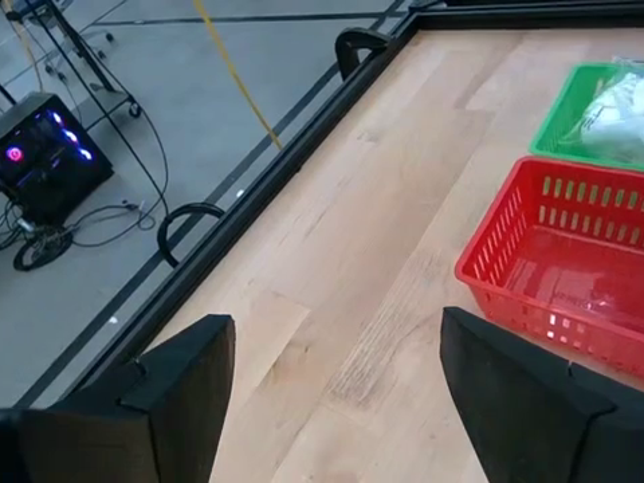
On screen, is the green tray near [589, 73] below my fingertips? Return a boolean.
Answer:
False.
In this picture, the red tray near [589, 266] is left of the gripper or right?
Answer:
That's right.
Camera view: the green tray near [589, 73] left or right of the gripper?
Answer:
Looks like right.
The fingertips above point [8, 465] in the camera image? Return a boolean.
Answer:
True.
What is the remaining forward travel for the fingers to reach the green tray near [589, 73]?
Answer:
Around 268 mm forward.
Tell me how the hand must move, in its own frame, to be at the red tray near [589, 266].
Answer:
You'd move 184 mm right, 55 mm down and 169 mm forward.
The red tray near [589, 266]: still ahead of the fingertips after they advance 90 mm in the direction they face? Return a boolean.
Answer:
True
